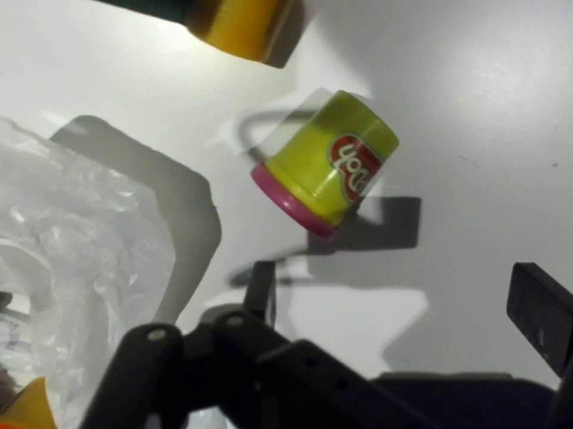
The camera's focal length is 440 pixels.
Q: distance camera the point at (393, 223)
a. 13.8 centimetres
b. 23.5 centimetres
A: b.
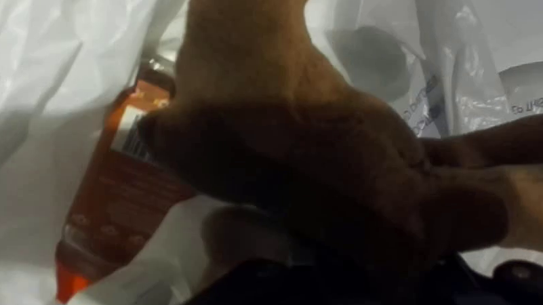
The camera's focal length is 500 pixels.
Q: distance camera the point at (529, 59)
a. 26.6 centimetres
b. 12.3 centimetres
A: a.
